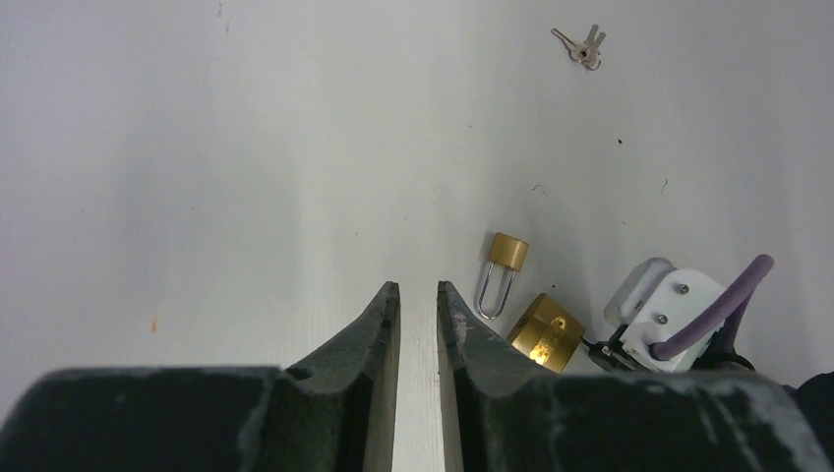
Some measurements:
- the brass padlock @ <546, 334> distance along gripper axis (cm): 8.2
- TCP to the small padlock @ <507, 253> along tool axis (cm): 13.8
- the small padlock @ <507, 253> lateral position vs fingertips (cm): right by 7.4
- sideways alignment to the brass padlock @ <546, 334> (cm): right by 10.5
